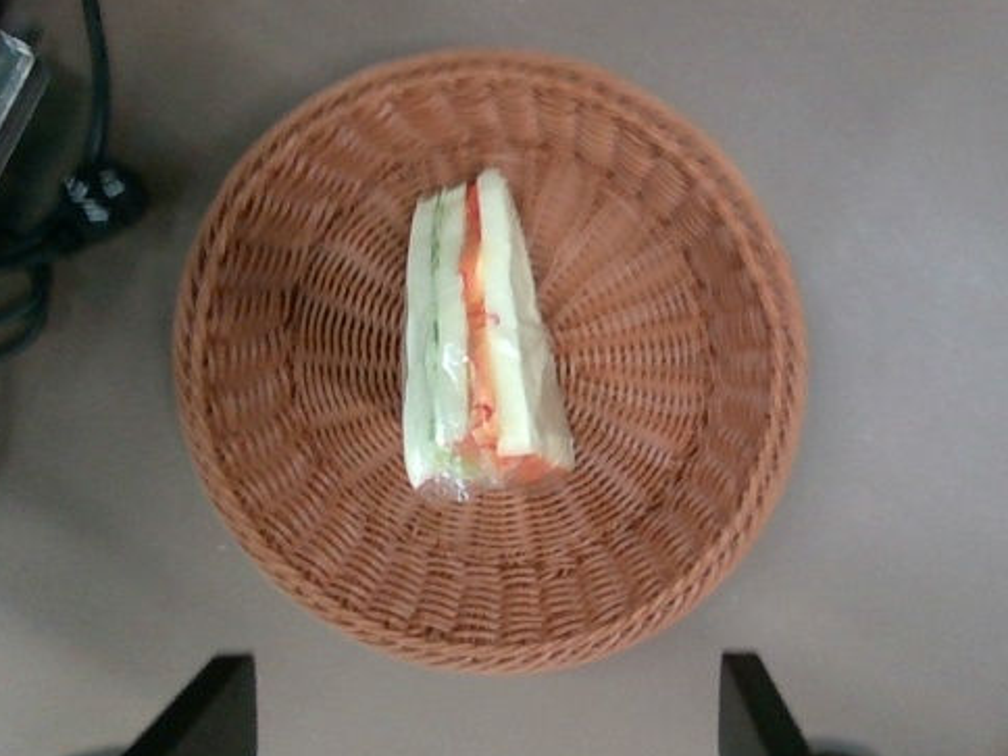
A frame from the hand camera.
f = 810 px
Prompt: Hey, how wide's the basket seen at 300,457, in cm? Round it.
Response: The span of the basket seen at 300,457 from edge to edge is 29 centimetres.

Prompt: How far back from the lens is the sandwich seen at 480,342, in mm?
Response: The z-distance from the camera to the sandwich seen at 480,342 is 350 millimetres.

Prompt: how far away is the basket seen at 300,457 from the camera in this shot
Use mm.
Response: The distance from the camera to the basket seen at 300,457 is 396 millimetres.

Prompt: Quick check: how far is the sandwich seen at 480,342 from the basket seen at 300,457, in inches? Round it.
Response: Going straight from the sandwich seen at 480,342 to the basket seen at 300,457 covers 5 inches.

